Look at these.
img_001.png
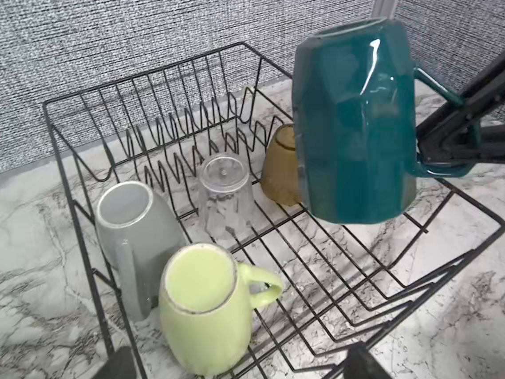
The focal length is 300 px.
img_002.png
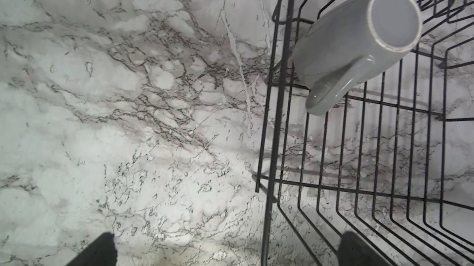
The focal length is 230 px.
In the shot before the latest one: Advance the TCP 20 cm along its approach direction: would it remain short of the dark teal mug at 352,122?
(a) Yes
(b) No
(b)
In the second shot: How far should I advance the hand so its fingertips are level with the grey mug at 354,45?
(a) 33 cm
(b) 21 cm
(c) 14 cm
(c)
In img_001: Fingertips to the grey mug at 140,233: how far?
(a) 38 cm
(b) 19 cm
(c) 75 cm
(b)
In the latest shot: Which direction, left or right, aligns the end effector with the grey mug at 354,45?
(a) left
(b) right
(b)
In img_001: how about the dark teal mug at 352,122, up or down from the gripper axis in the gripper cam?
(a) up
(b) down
(a)
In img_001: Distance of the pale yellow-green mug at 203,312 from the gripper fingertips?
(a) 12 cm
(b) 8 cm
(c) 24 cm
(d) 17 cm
(a)
